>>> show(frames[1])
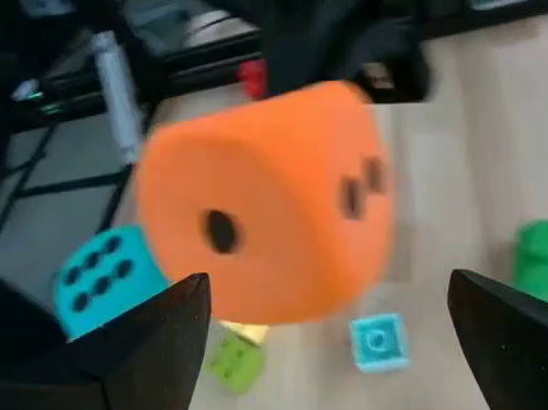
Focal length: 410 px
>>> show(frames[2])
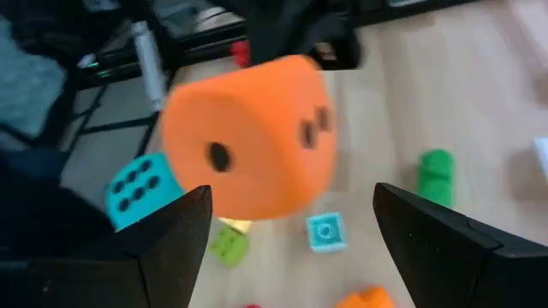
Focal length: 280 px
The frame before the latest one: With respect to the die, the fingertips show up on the right side of the frame.
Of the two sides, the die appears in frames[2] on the left.
